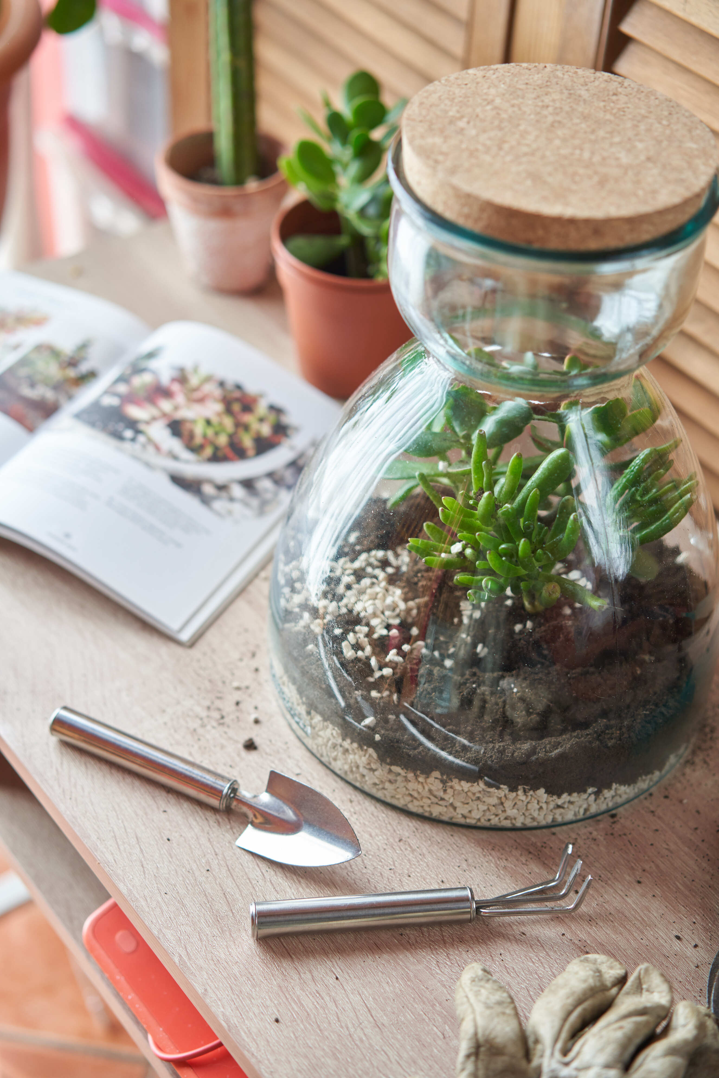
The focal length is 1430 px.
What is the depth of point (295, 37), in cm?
96.2
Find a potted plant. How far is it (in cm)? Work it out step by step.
Pixel: (340, 243)
Opposite edges: (333, 395), (356, 71)
Size in the image = sqrt((356 - 333)^2 + (395 - 71)^2) = 325 px
Actual size: about 18.9 cm
Depth = focal length * actual size / size in the image = 1430 * 18.9 / 325 = 83.2 cm
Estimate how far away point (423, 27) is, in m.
0.854
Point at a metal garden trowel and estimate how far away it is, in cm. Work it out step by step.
Pixel: (265, 813)
Opposite edges: (52, 718), (360, 852)
Size in the image = sqrt((360 - 52)^2 + (852 - 718)^2) = 336 px
Actual size: about 15.7 cm
Depth = focal length * actual size / size in the image = 1430 * 15.7 / 336 = 66.8 cm
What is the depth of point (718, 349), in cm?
76.5
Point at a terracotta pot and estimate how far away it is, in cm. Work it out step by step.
Pixel: (334, 310)
Opposite edges: (287, 208), (364, 378)
Size in the image = sqrt((364 - 287)^2 + (378 - 208)^2) = 187 px
Actual size: about 11.1 cm
Depth = focal length * actual size / size in the image = 1430 * 11.1 / 187 = 84.9 cm
